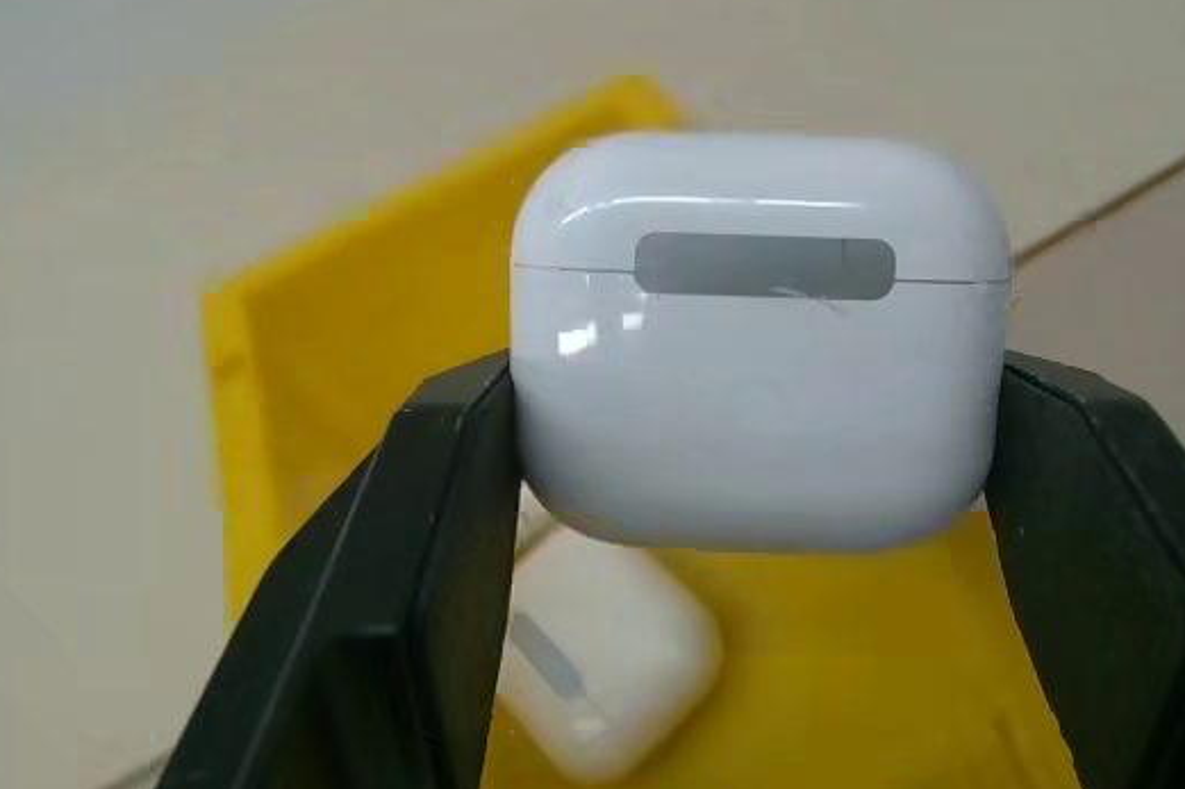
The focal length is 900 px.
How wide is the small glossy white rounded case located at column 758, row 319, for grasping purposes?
The small glossy white rounded case located at column 758, row 319: about 4.7 cm.
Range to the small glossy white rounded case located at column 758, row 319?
8.4 cm, roughly.
